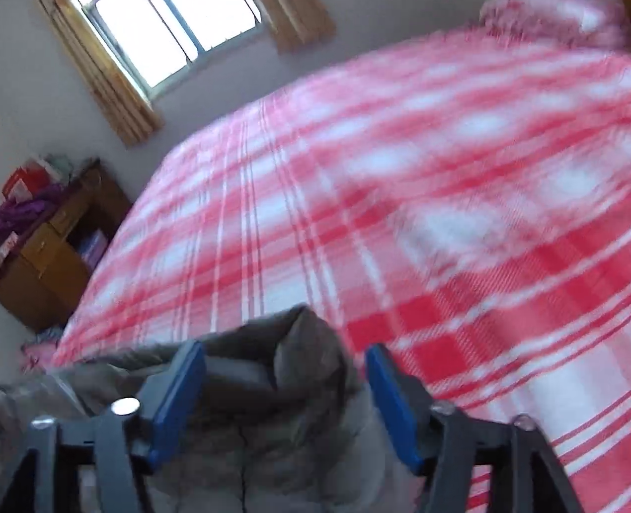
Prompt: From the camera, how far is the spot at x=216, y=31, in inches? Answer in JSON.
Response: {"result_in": 60.2}

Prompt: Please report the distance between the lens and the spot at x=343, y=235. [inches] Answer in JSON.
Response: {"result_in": 13.6}

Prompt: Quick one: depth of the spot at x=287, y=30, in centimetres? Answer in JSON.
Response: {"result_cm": 149.3}

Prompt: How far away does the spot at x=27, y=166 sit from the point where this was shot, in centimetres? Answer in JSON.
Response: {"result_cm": 132.7}

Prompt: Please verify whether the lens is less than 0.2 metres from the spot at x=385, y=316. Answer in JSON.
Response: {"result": false}

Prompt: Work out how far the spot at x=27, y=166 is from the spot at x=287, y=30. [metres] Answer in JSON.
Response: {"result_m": 1.975}

